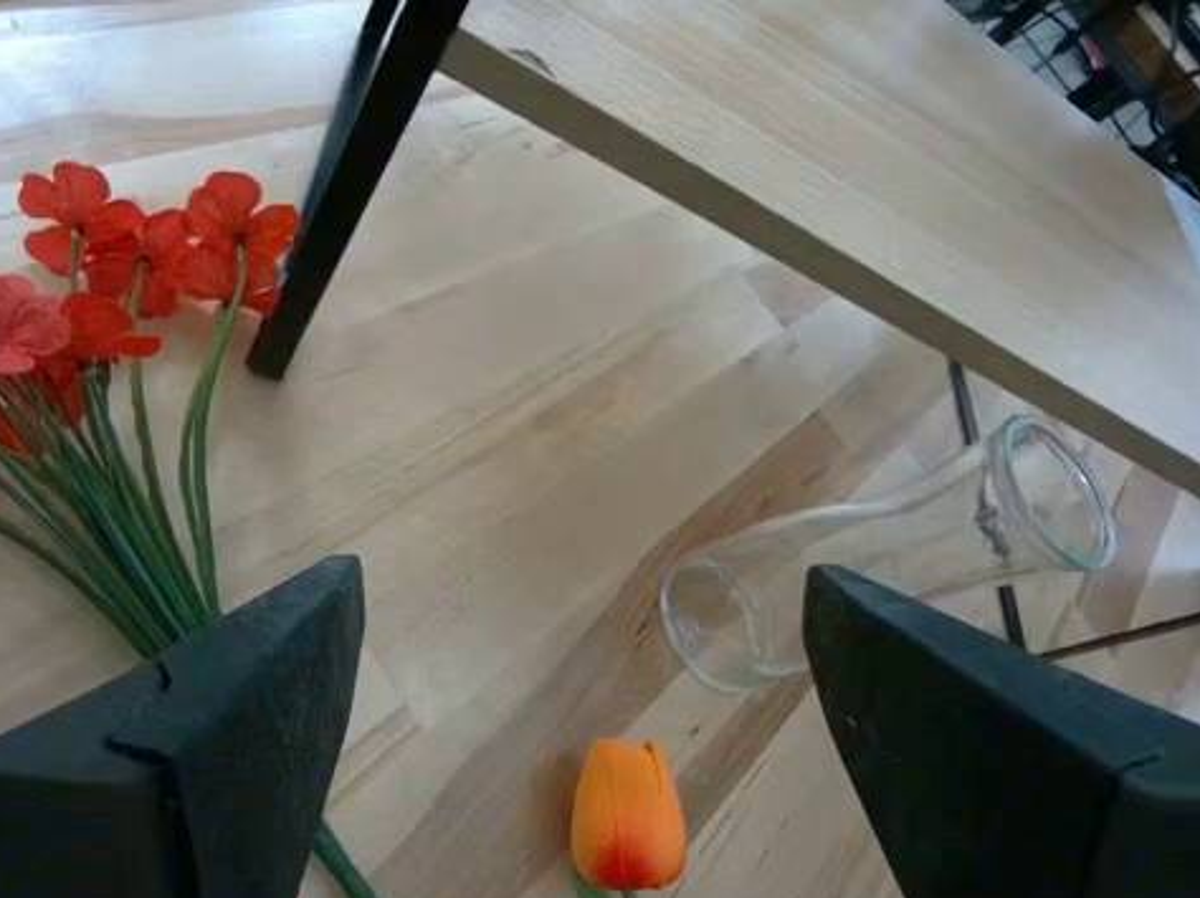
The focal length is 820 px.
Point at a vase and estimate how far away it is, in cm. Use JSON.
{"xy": [1003, 517], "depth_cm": 23.4}
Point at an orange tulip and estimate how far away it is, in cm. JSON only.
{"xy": [626, 800], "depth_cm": 25.0}
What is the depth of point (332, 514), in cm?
27.5
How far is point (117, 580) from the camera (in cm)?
22.7
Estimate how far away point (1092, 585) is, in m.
0.51
